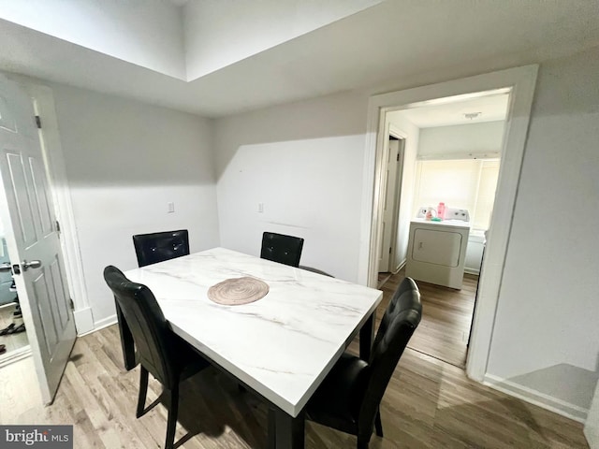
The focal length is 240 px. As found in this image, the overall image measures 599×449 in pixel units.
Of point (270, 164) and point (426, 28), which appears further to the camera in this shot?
point (270, 164)

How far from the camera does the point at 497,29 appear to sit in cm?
114

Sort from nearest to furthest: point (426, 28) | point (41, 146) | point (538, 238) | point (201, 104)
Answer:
point (426, 28) → point (538, 238) → point (41, 146) → point (201, 104)

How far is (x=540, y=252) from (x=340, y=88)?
1776 millimetres

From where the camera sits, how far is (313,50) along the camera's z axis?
4.51 ft

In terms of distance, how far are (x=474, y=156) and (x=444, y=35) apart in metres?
2.74

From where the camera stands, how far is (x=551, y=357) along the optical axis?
147cm

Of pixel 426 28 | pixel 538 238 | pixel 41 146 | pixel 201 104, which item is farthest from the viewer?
pixel 201 104

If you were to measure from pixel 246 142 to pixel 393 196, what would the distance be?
210 cm

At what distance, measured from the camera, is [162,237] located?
7.16ft

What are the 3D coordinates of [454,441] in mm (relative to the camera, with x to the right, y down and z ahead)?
(847, 1185, 1312)

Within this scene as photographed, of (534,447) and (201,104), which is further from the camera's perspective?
(201,104)

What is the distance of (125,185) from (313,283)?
2.09 meters

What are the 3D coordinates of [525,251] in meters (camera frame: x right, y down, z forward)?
(1.38, 0.16, 1.46)

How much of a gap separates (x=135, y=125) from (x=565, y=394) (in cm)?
388

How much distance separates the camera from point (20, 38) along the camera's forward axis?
127cm

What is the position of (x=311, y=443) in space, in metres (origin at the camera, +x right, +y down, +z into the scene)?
(0.06, 1.18, 1.29)

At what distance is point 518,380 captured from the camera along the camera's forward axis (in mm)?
1593

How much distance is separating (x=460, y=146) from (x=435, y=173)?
49 centimetres

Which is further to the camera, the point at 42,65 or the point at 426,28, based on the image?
the point at 42,65

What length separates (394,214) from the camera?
343 cm

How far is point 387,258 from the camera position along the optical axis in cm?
354

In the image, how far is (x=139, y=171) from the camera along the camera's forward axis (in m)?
2.43
